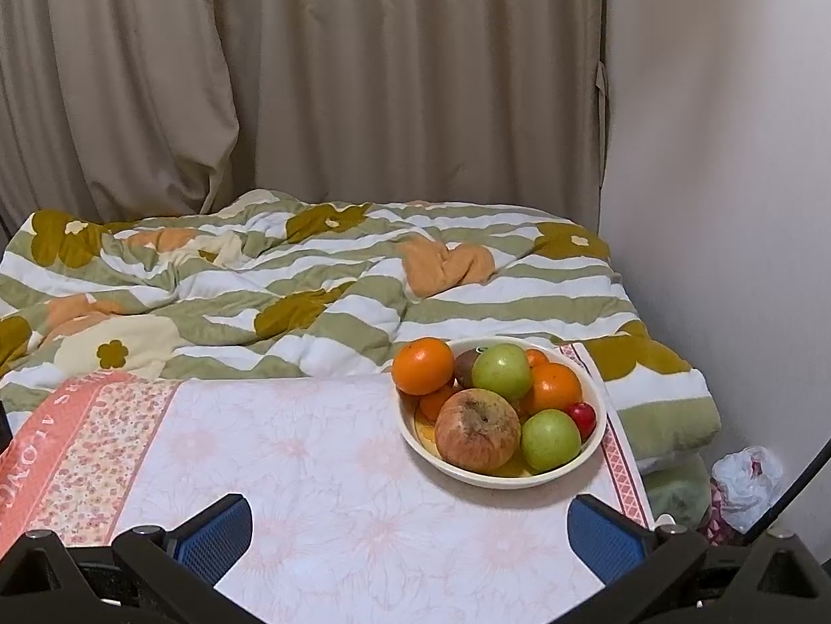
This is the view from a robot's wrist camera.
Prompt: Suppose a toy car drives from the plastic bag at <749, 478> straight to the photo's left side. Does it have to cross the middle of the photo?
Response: yes

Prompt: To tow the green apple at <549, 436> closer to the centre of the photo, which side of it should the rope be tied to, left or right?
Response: left

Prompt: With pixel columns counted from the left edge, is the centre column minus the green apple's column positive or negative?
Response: negative

